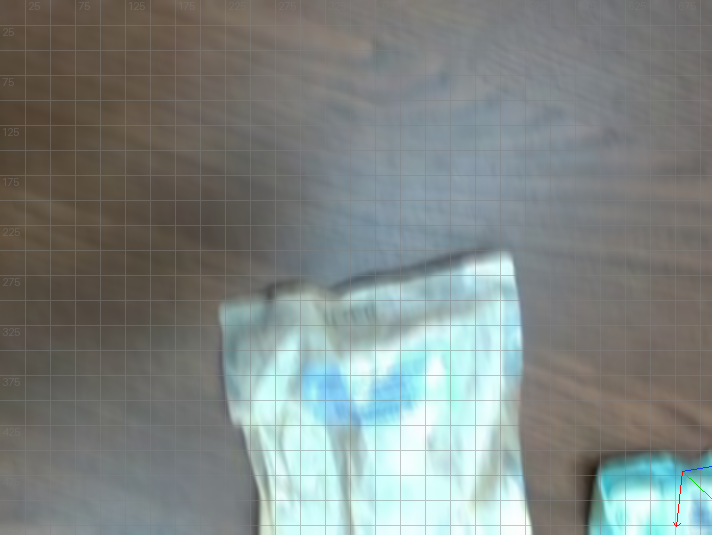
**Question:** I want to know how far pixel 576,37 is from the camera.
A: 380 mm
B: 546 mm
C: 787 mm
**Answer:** A

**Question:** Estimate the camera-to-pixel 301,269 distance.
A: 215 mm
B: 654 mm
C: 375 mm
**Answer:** C

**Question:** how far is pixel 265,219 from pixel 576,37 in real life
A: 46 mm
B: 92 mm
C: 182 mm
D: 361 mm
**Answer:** C

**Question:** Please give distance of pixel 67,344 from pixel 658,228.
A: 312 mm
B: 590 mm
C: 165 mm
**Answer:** A

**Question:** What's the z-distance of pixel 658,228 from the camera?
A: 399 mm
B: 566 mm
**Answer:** A

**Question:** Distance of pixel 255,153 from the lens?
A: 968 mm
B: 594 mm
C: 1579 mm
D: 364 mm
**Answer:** D

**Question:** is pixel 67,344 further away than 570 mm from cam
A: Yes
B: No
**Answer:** B

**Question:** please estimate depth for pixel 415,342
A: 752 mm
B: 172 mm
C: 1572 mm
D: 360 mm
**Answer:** D

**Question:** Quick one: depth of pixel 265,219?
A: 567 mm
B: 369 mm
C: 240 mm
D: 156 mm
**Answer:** B

